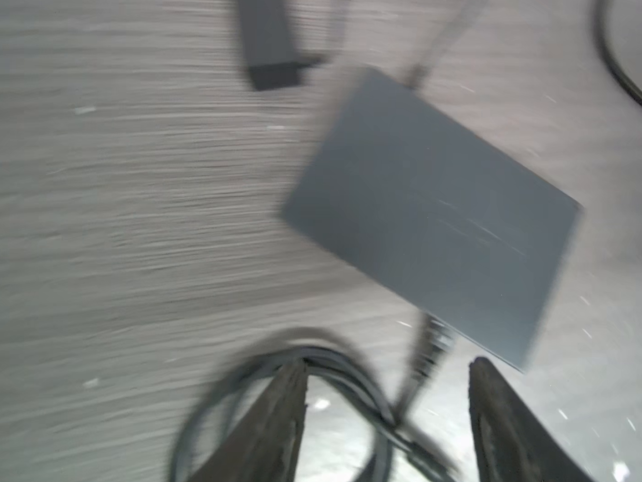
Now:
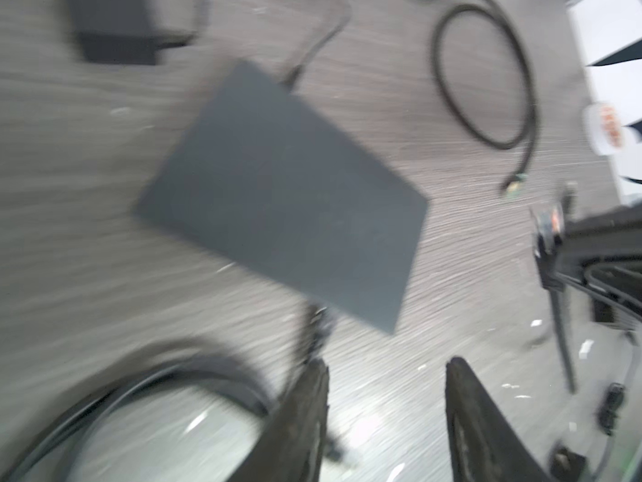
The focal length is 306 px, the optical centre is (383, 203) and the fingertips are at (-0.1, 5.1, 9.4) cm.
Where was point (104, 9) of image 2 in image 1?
[265, 45]
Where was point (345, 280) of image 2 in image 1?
[465, 298]
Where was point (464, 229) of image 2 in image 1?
[638, 246]
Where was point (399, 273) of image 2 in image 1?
[534, 293]
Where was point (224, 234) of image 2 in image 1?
[349, 238]
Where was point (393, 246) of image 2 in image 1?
[528, 262]
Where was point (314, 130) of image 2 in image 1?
[437, 131]
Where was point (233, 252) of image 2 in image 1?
[354, 257]
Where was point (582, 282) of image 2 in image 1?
out of view
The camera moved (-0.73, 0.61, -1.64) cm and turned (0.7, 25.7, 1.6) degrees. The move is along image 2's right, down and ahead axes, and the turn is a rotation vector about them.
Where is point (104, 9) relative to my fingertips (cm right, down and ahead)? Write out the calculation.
Same point in image 1: (265, 45)
Lens distortion: small
Corrected for the turn = (265, 45) rotated by (-0.7, -25.7, -1.6) degrees = (52, 0)
Disparity in x = 52 − 104 = -52 px
Pixels from centre = 52 − 383 = -331 px
Depth = (focal length × move right − pixels from centre × move ahead) ÷ disparity = (306 × (-0.73) − (-331) × (-1.64)) ÷ (-52) = (-223.38 − 542.84) ÷ (-52) = -766.22 ÷ (-52) = 14.7 cm
Right of the camera ≈ -13.5 cm
Down from the camera ≈ -8.7 cm
From the fingertips = (right, down, depth) − fingertips = (-13.5, -8.7, 14.7) − (-0.1, 5.1, 9.4) = (-13.4, -13.8, 5.3) cm
If I closed now, would that point be between the fingertips? no
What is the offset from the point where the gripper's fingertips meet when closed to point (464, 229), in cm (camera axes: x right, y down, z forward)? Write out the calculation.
Same point in image 1: (638, 246)
Lens distortion: small
Corrected for the turn = (638, 246) rotated by (-0.7, -25.7, -1.6) degrees = (461, 237)
Disparity in y = 237 − 229 = 8 px, too small to triangulate
Depth by eye ≈ 30.3 cm
Right of the camera ≈ 8.0 cm
Down from the camera ≈ 2.4 cm
From the fingertips = (right, down, depth) − fingertips = (8.0, 2.4, 30.3) − (-0.1, 5.1, 9.4) = (8.1, -2.7, 20.9) cm
If I closed now, would that point be between the fingertips? no
